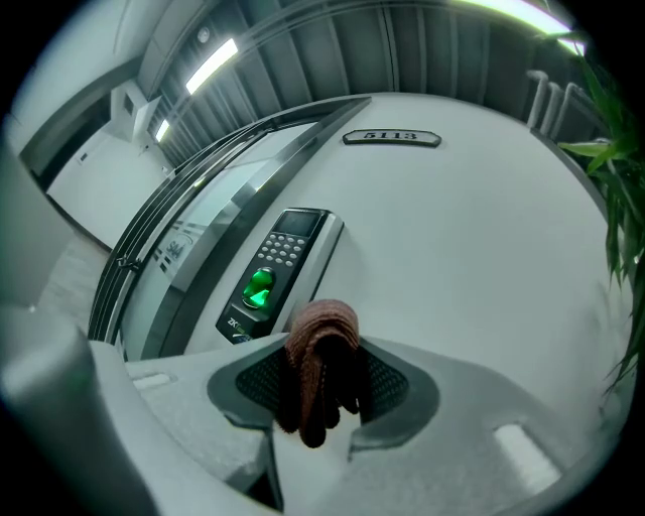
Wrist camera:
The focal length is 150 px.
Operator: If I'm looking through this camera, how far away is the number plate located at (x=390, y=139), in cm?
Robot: 30.9 cm
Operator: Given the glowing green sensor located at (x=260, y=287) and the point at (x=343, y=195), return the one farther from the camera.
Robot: the point at (x=343, y=195)
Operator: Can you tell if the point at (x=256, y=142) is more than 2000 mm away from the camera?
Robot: no
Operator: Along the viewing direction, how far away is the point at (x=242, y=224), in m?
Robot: 0.236 m
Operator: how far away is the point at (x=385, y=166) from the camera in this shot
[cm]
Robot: 25.7 cm
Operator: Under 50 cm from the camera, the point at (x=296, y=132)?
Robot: no
